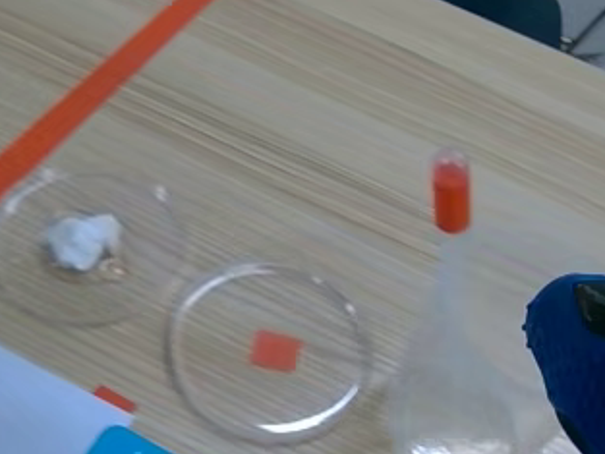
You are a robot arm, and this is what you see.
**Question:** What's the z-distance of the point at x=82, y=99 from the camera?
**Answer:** 42.7 centimeters

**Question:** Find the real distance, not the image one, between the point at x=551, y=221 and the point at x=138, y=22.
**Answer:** 27.9 centimeters

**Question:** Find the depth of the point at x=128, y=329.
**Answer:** 34.0 centimeters

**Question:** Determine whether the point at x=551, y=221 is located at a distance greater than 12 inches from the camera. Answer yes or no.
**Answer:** yes

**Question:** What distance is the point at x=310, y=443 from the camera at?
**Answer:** 32.0 centimeters

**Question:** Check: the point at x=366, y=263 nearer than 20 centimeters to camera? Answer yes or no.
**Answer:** no

